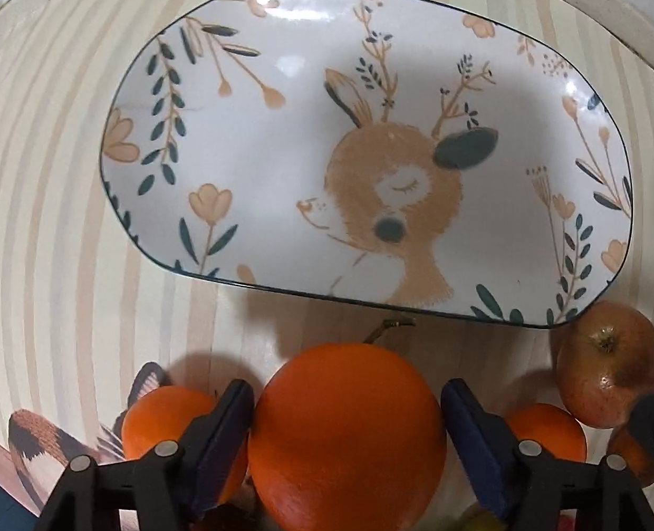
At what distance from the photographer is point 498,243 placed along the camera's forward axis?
0.459 ft

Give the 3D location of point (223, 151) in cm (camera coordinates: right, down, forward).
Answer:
(-4.9, -5.5, 14.3)

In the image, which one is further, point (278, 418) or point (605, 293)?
point (605, 293)

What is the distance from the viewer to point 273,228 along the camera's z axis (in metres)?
0.140

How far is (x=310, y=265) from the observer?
0.130 metres

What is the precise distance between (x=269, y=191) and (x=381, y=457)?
0.381ft

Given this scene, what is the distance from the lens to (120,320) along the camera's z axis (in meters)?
0.152

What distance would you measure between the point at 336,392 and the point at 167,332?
10.3cm

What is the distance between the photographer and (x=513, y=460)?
0.061 metres

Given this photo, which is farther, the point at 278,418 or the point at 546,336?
the point at 546,336

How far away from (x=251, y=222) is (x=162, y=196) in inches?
1.82

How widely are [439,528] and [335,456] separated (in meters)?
0.144

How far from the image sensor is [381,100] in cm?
14.3

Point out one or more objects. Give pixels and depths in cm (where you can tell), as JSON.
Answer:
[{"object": "pale striped tabletop", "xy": [17, 212]}, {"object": "small orange mandarin", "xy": [164, 426], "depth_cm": 11.0}, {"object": "red-brown apple", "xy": [610, 363], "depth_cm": 9.9}]

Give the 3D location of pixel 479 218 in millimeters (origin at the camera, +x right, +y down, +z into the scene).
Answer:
(72, -24, 141)

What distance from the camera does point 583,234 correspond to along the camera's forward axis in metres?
0.134

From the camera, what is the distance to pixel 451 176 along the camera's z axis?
142 mm
